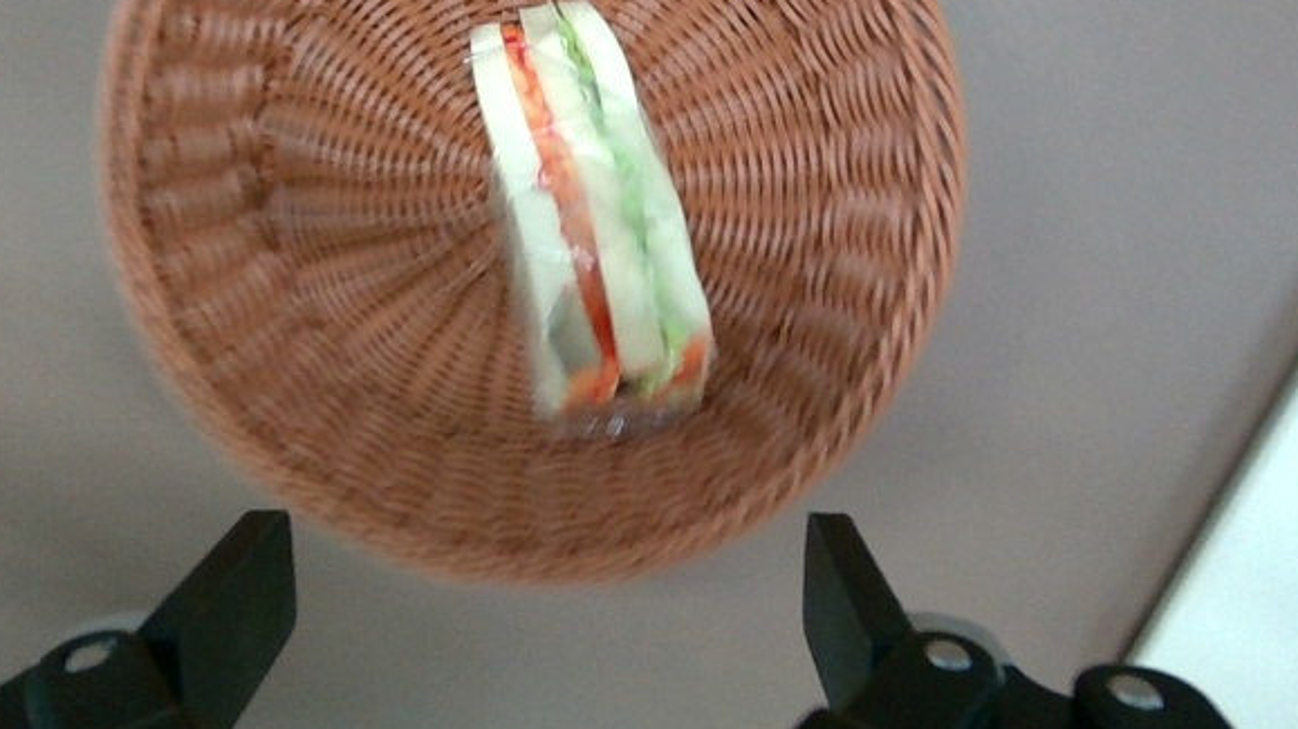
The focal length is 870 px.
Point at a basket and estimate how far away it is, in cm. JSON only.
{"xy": [301, 102], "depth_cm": 33.5}
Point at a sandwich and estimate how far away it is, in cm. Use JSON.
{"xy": [586, 236], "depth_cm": 24.3}
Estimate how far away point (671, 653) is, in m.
0.383
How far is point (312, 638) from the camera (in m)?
0.386
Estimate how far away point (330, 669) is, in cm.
38.8
